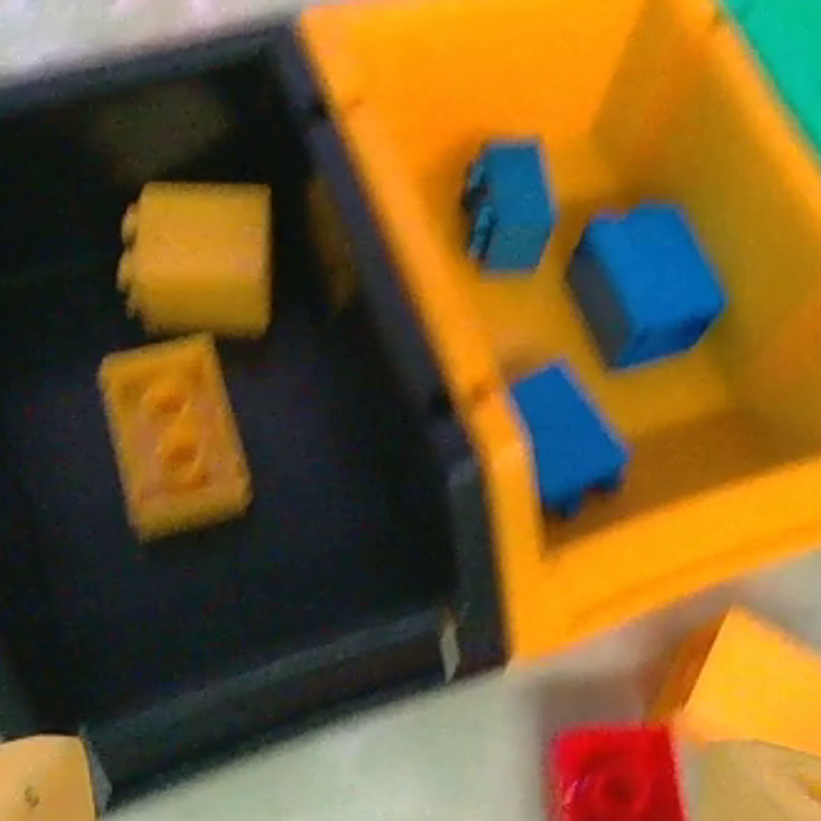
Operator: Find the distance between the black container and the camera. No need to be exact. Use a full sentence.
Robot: From the lens, the black container is about 27 cm away.
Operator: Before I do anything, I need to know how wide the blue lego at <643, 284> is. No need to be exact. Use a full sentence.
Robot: Side to side, the width of the blue lego at <643, 284> is about 4 cm.
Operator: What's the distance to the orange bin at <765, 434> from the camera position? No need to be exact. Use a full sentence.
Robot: Along the camera's viewing axis, the orange bin at <765, 434> is 31 cm out.
